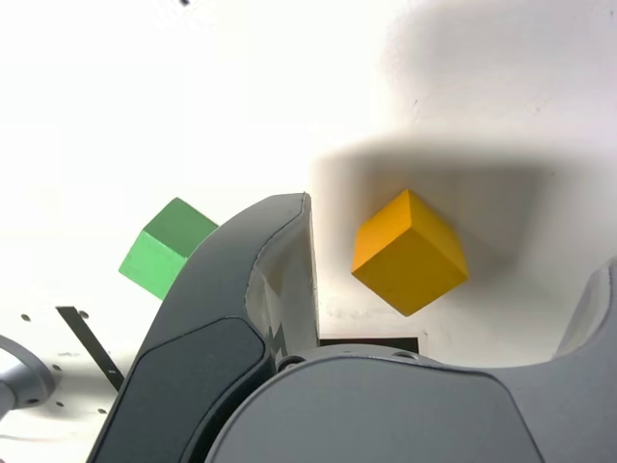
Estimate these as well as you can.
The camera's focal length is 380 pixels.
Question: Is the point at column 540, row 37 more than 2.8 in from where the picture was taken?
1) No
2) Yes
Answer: 2

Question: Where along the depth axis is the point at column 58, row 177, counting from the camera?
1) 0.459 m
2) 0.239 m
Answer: 2

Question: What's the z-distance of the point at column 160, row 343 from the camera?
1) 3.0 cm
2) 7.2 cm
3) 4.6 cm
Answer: 2

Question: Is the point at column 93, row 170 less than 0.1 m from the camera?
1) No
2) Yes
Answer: 1

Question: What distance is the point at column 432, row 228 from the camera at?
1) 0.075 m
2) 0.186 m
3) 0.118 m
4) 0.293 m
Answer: 2

